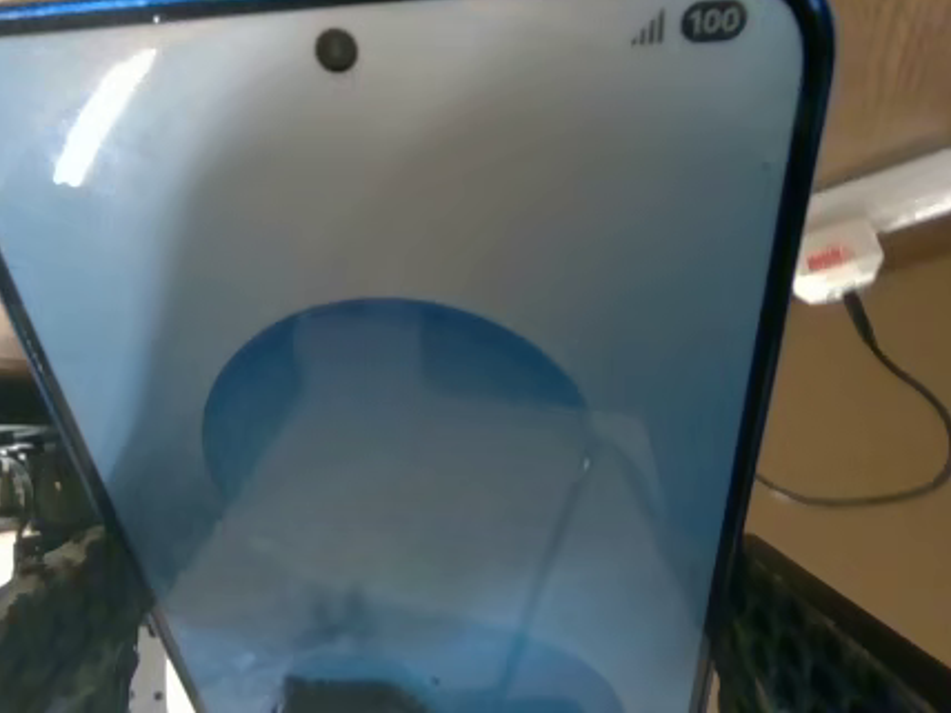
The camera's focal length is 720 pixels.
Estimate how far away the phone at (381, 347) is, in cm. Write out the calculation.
Physical size ≈ 7.8 cm
Edges: (34, 371), (784, 321)
Size in the image = √((784 − 34)² + (371 − 321)²) = 752 px
Distance from the camera = focal length × physical size ÷ size in the image = 720 × 7.8 ÷ 752 = 7.5 cm
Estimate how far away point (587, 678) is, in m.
0.093
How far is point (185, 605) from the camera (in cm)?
9.2
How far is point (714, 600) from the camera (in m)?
0.084
